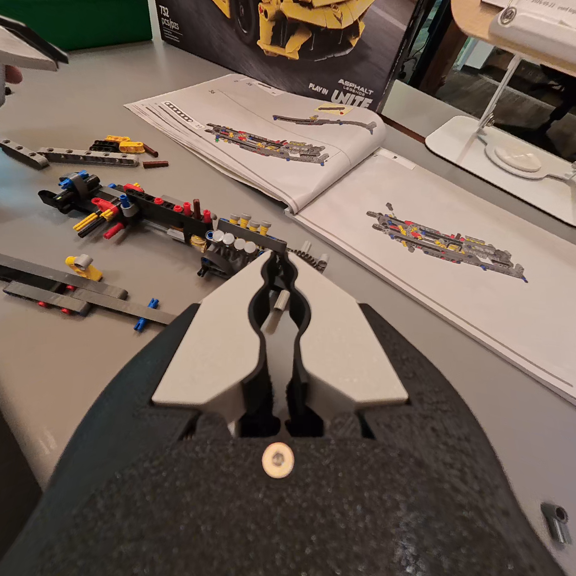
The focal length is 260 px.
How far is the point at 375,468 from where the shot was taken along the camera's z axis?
5.0 centimetres

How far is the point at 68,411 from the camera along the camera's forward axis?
0.472 feet

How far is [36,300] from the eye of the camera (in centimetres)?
16.6

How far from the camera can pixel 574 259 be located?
0.276 m

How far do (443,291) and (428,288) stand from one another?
0.014 m

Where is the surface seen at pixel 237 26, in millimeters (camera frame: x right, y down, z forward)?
(-73, -373, 358)

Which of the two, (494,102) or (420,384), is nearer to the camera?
(420,384)

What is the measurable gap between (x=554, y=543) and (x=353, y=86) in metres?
0.459

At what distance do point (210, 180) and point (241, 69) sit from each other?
0.270m

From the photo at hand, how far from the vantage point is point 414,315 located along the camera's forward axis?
0.213 meters

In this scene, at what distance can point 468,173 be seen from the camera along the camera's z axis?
0.346 meters

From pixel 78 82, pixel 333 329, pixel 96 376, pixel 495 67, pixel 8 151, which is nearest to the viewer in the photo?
pixel 333 329

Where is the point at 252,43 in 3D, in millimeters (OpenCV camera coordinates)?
(-51, -354, 364)

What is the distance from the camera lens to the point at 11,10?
297 mm

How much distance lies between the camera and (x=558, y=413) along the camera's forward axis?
18.8 cm

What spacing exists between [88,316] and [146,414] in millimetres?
150

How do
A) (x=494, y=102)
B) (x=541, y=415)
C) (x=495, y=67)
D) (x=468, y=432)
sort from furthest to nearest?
(x=495, y=67) → (x=494, y=102) → (x=541, y=415) → (x=468, y=432)

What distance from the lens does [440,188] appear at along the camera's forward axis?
0.309m

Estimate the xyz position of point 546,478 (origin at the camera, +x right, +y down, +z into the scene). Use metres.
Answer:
(0.156, 0.115, 0.164)

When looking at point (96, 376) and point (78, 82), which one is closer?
point (96, 376)

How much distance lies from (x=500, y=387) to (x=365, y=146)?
10.57 inches

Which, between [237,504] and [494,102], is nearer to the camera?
[237,504]
